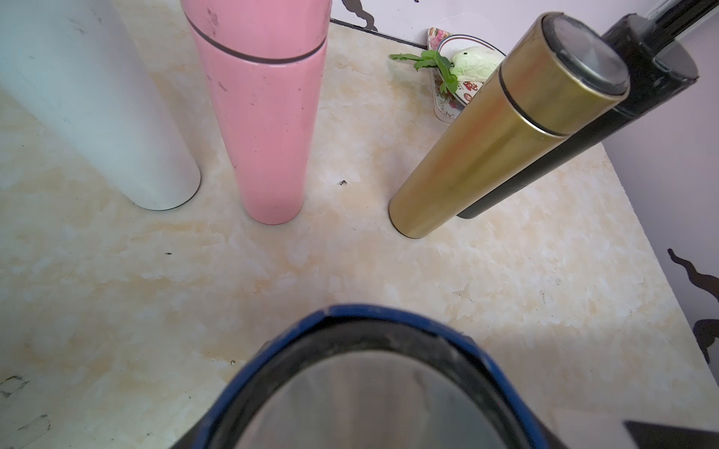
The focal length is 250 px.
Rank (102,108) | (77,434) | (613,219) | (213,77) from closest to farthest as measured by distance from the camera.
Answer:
(213,77) < (102,108) < (77,434) < (613,219)

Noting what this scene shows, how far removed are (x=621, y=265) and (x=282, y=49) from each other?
0.577 meters

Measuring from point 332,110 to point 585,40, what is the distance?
0.910ft

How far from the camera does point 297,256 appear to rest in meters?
0.268

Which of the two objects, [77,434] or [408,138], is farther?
[408,138]

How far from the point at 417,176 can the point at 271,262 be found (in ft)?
0.561

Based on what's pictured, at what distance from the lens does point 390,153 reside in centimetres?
35.8

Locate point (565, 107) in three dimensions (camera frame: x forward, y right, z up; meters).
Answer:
(0.136, 0.111, 0.055)

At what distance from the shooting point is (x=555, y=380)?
0.304 m

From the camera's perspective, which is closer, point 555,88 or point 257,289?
point 555,88

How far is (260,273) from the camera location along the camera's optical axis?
251mm

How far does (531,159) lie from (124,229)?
34.4 centimetres

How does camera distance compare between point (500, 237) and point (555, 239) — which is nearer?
point (500, 237)

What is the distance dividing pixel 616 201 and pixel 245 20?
65.8 centimetres

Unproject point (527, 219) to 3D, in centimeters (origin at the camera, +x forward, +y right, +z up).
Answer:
(39.1, 25.8, -0.6)

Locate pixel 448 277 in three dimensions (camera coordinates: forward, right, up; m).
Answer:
(0.313, 0.107, -0.072)

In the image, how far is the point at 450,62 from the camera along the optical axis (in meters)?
0.425

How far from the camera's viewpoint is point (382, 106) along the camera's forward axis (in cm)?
38.6

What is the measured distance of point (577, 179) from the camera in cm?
46.8

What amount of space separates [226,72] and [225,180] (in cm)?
18.7

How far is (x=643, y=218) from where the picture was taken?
1.729 feet

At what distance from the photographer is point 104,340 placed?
20.0 cm

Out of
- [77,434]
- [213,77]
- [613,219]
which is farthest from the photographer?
[613,219]
